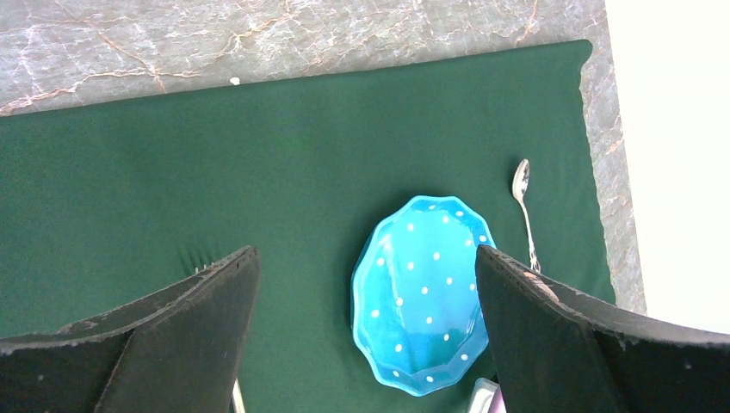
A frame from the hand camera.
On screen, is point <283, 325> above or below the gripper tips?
below
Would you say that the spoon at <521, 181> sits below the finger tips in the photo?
no
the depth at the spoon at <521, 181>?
467 mm
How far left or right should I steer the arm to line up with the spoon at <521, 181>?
right: 192 mm
